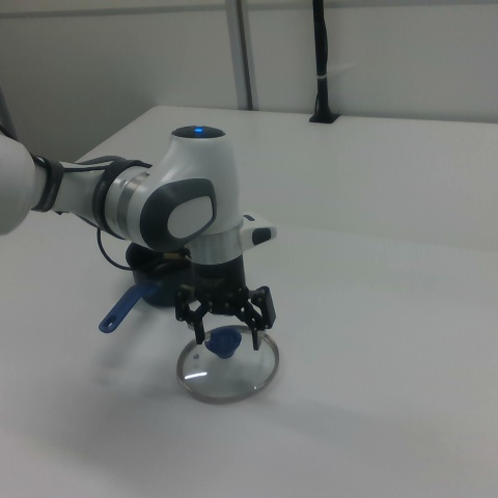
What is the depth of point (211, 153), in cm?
78.1
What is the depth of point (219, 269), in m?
0.864
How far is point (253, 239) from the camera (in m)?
0.873
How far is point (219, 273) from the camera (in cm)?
86.7
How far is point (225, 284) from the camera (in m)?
0.877
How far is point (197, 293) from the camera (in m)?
0.926
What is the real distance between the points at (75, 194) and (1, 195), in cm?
20.8
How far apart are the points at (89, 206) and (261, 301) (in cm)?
27.4
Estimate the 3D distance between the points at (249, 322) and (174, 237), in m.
0.226
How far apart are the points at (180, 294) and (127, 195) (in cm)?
22.7
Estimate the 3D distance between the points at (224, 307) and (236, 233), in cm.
12.5
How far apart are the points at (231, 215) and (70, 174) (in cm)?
21.3
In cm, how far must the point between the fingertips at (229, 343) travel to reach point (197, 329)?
5.5
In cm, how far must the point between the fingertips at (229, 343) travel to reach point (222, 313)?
6.6
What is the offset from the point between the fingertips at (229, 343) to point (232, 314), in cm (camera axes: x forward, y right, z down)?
-4.6, 0.5, -5.0
